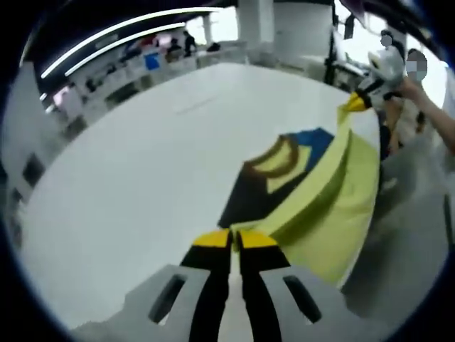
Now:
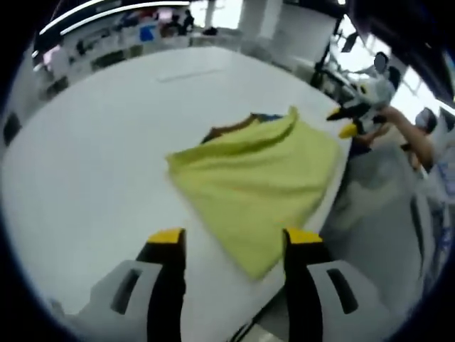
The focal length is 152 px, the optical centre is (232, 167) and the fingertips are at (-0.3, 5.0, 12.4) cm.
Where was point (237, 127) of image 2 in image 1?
[267, 155]
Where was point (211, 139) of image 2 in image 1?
[245, 176]
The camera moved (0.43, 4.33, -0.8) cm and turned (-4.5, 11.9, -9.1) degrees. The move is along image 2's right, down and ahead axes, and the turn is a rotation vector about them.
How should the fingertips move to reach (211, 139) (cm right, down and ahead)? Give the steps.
Match in image 1: (245, 176)
Lens distortion: small
Corrected for the turn = (245, 176) rotated by (4.5, -11.9, 9.1) degrees = (213, 164)
Parallax in y = 164 - 139 = 25 px
Pixels from centre = 164 - 167 = -3 px
Depth = (focal length * move down - pixels from centre * move ahead) / parallax = (152 * 4.33 - (-3) * (-0.8)) / 25 = (658.16 - 2.4) / 25 = 655.76 / 25 = 26.2 cm
Right of the camera: about -3.7 cm
Down from the camera: about -5.0 cm
Offset = (right, down, depth) - fingertips = (-3.7, -5.0, 26.2) - (-0.3, 5.0, 12.4) = (-3.4, -10.0, 13.8) cm
Between the fingers? no
